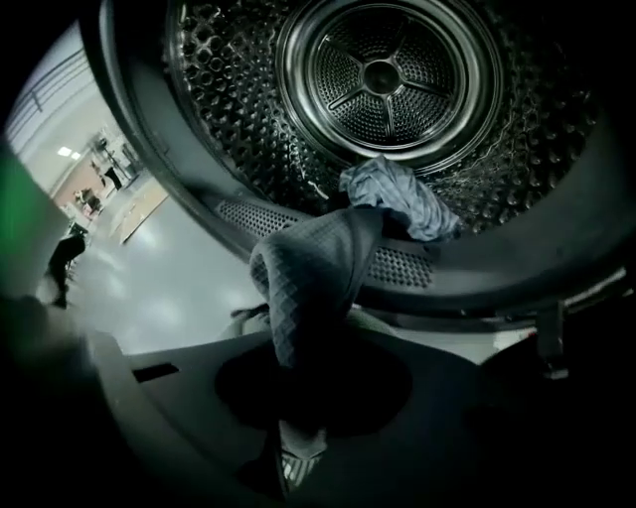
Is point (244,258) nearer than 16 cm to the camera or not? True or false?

False

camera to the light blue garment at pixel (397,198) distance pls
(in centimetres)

24.6 cm

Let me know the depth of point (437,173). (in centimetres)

33.7 cm

